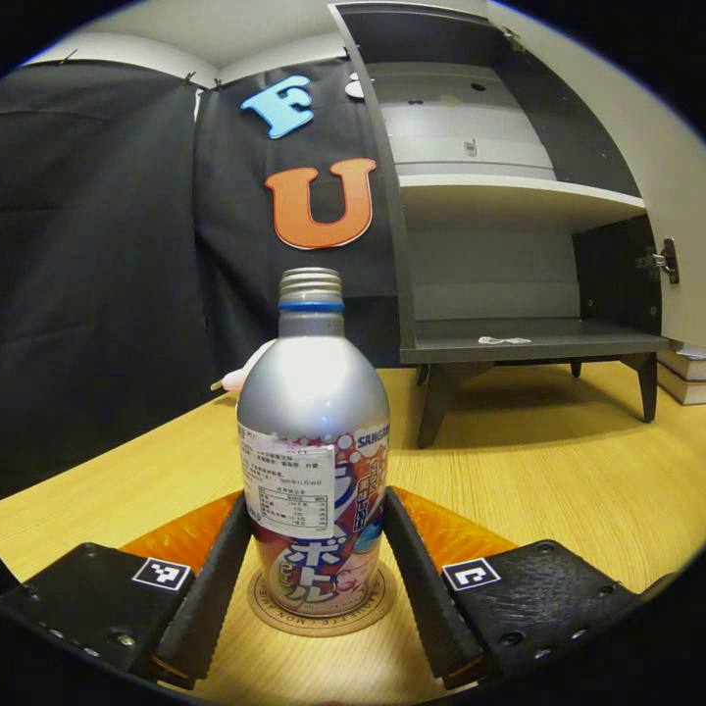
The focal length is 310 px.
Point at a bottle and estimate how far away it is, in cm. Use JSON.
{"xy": [314, 405], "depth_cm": 9.6}
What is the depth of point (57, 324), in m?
0.520
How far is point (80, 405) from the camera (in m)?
0.570
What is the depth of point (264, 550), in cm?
10.6
